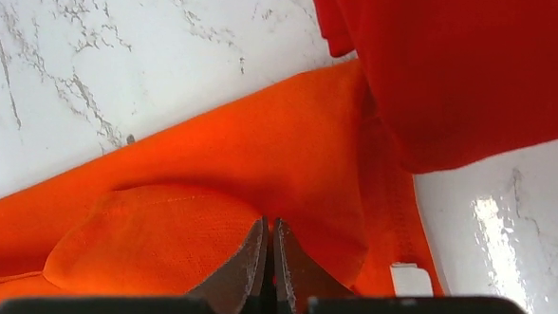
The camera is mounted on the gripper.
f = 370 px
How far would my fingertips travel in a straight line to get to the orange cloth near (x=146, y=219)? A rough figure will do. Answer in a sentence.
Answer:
The orange cloth near (x=146, y=219) is located 10 cm from the end effector's fingertips.
